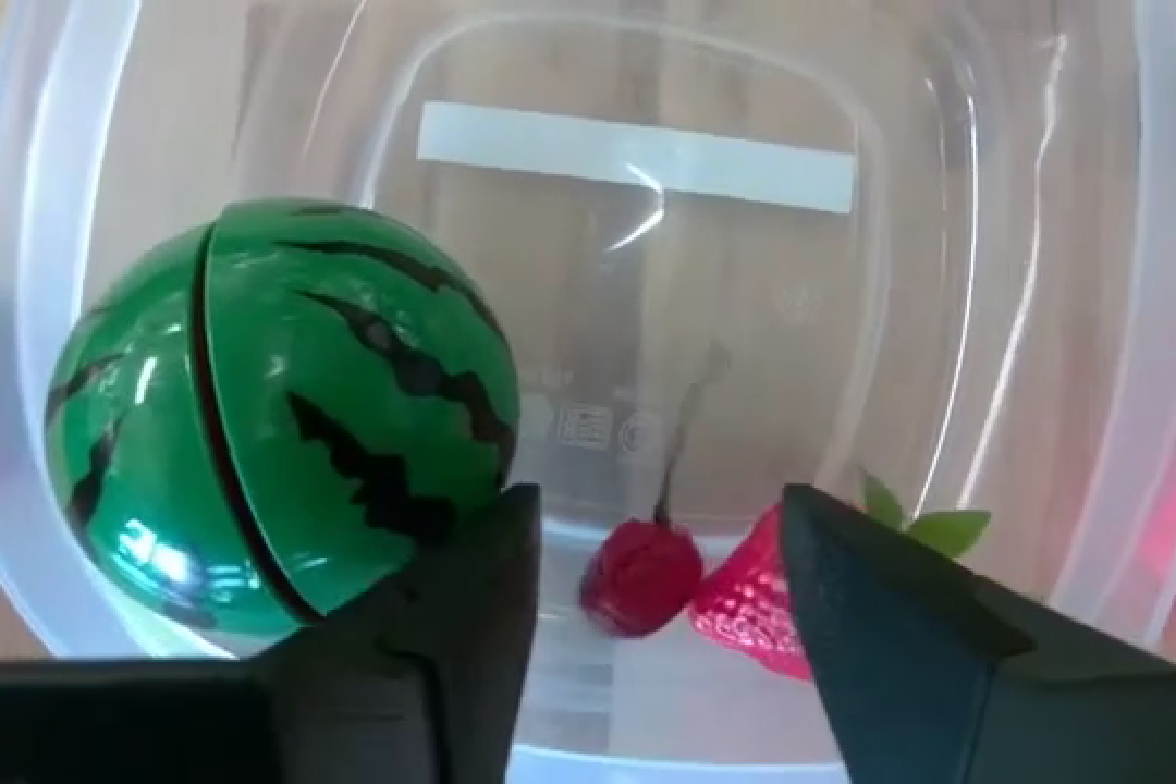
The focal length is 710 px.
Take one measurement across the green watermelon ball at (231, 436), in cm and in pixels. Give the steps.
Physical size ~ 5.8 cm
Edges: (71, 535), (476, 288)
Size in pixels = sqrt((476 - 71)**2 + (535 - 288)**2) = 474 px
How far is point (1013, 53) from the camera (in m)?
0.146
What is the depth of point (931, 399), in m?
0.142
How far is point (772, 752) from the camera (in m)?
0.137
